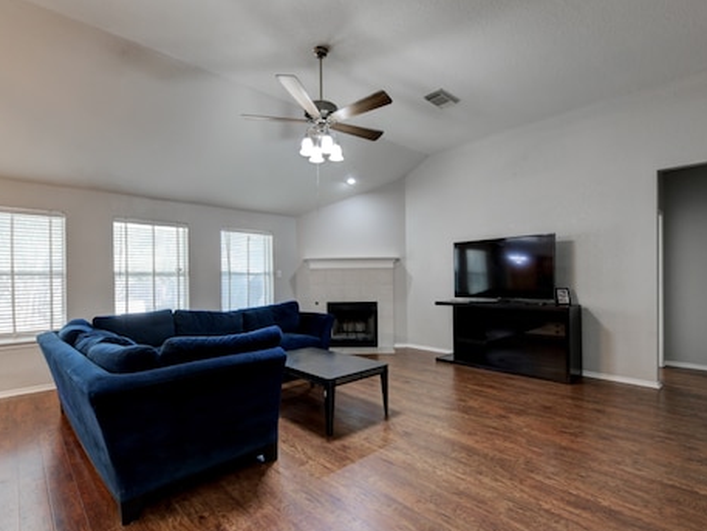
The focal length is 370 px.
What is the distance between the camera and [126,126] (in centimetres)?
402

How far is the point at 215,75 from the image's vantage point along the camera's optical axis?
3.85 metres

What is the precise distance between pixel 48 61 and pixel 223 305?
3901 mm

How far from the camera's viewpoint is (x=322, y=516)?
1.93 metres

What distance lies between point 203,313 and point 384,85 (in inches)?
139

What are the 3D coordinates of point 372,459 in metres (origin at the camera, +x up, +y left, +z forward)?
(-1.34, -0.13, 2.52)

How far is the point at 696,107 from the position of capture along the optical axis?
3586mm

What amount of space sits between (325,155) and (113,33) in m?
1.93

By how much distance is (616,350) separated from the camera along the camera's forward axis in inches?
161

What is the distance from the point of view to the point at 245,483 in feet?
7.50

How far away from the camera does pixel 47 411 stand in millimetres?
3751

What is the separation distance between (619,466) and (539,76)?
11.2ft

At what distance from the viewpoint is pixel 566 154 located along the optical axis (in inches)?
178

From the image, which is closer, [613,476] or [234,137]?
[613,476]

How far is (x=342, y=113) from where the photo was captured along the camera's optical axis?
3.00 m

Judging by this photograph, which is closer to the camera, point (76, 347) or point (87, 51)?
point (76, 347)

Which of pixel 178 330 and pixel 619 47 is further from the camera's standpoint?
pixel 178 330

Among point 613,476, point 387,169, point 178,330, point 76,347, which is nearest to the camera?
point 613,476

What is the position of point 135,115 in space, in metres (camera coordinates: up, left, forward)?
(1.50, 2.19, 3.92)

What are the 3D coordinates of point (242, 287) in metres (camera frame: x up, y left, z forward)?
(-0.39, 1.92, 6.58)

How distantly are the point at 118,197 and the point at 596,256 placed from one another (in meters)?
6.11

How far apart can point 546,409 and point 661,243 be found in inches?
103

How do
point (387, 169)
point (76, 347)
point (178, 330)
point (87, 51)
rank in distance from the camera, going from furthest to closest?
1. point (387, 169)
2. point (178, 330)
3. point (87, 51)
4. point (76, 347)
